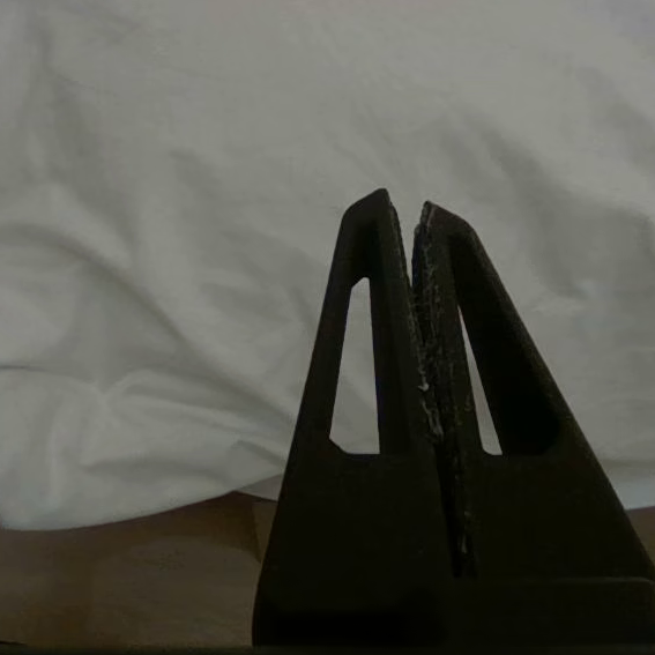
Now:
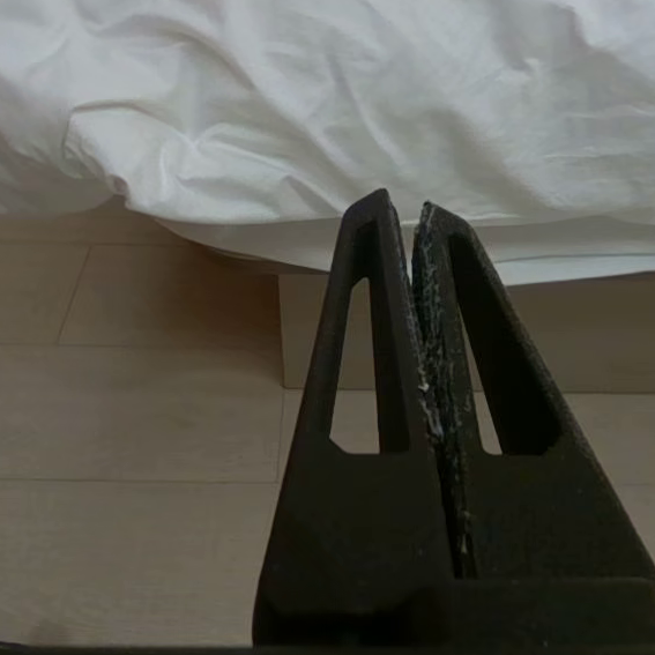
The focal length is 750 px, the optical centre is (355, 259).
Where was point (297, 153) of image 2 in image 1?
[252, 408]
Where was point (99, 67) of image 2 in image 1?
out of view
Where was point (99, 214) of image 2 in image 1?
hidden
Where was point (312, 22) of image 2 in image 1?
[267, 242]
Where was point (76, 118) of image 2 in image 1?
out of view
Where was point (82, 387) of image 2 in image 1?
[16, 566]
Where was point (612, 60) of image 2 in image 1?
out of view
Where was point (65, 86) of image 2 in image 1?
out of view
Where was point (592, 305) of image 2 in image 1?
hidden
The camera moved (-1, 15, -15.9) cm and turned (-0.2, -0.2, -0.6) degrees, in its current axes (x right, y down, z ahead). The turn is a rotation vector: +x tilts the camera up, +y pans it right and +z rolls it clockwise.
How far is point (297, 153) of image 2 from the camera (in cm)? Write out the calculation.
Match in image 1: (252, 408)
Lens distortion: small
With the camera's turn undone = (252, 408) rotated by (0.2, 0.2, 0.6) degrees = (253, 404)
Shift in y = 404 − 153 = 251 px
Pixels from centre = 404 − 259 = 145 px
Depth = (focal length × move down − pixels from centre × move ahead) ÷ shift = (750 × 15 − 145 × (-15.9)) ÷ 251 = (11250 − (-2305.5)) ÷ 251 = 13555.5 ÷ 251 = 54.0 cm
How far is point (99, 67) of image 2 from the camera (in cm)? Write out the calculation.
Match in image 1: out of view, so can't triangulate
Depth ≈ 50.9 cm
